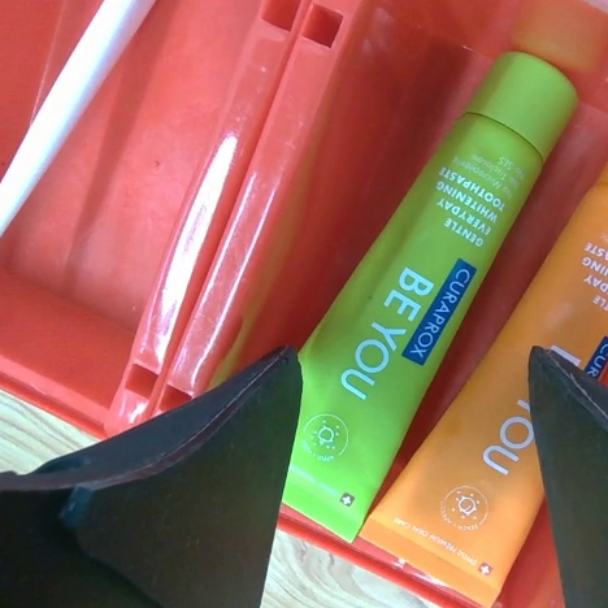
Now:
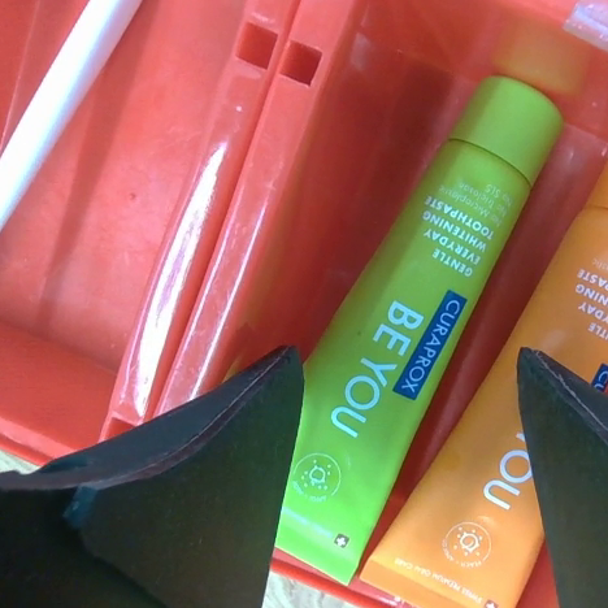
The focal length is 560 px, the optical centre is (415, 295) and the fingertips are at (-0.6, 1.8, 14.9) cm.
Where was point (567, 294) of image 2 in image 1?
[573, 266]
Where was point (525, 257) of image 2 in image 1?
[535, 234]
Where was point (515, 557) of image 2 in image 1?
[511, 522]
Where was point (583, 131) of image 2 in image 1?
[598, 110]
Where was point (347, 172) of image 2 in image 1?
[362, 143]
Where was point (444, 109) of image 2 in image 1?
[461, 87]
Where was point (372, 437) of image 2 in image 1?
[380, 400]
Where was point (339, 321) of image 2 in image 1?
[351, 287]
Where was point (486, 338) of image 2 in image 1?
[494, 308]
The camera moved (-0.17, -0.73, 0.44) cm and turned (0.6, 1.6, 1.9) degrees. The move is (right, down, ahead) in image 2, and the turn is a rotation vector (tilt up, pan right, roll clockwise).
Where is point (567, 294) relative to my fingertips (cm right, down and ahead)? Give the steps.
Same point in image 1: (573, 266)
Lens distortion: small
With the camera's turn undone = (573, 266) rotated by (-0.6, -1.6, -1.9) degrees = (555, 267)
Parallax in y = 267 - 294 = -27 px
Pixels from centre = 267 - 295 = -28 px
Depth = (focal length * move down - pixels from centre * move ahead) / parallax = (560 * (-0.73) - (-28) * 0.44) / (-27) = (-408.8 - (-12.32)) / (-27) = -396.48 / (-27) = 14.7 cm
Right of the camera = (x - centre x) * depth / focal length = (567 - 415) * 14.7 / 560 = 4.0 cm
Down from the camera = (y - centre y) * depth / focal length = (294 - 295) * 14.7 / 560 = 0.0 cm
From the fingertips = (right, down, depth) - fingertips = (4.0, 0.0, 14.7) - (-0.6, 1.8, 14.9) = (4.6, -1.8, -0.2) cm
Between the fingers? maybe
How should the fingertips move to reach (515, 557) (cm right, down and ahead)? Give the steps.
Same point in image 1: (511, 522)
Lens distortion: small
With the camera's turn undone = (511, 522) rotated by (-0.6, -1.6, -1.9) degrees = (503, 525)
Parallax in y = 525 - 557 = -32 px
Pixels from centre = 525 - 295 = 230 px
Depth = (focal length * move down - pixels from centre * move ahead) / parallax = (560 * (-0.73) - 230 * 0.44) / (-32) = (-408.8 - 101.2) / (-32) = -510 / (-32) = 15.9 cm
Right of the camera = (x - centre x) * depth / focal length = (515 - 415) * 15.9 / 560 = 2.8 cm
Down from the camera = (y - centre y) * depth / focal length = (557 - 295) * 15.9 / 560 = 7.4 cm
From the fingertips = (right, down, depth) - fingertips = (2.8, 7.4, 15.9) - (-0.6, 1.8, 14.9) = (3.4, 5.6, 1.0) cm
Between the fingers? no
